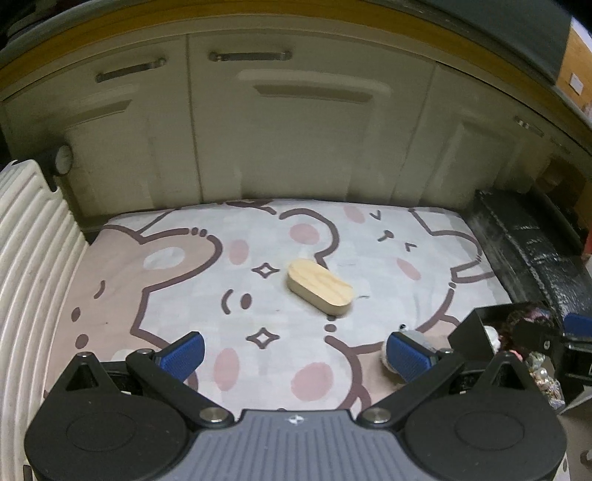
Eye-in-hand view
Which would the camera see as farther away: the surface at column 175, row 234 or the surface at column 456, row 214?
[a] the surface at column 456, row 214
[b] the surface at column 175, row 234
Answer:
a
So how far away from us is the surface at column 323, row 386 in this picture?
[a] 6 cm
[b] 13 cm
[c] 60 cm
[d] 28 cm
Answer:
d
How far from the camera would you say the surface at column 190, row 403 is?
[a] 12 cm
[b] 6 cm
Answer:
b
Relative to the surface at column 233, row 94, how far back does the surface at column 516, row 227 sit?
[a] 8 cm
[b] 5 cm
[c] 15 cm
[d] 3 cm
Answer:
a
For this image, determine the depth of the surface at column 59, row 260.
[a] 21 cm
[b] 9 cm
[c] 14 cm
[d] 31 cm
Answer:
d
